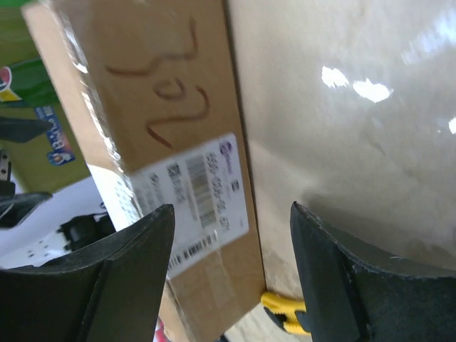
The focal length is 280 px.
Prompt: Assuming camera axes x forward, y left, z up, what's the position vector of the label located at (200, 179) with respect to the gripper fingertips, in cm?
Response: 1.1, 1.7, 1.5

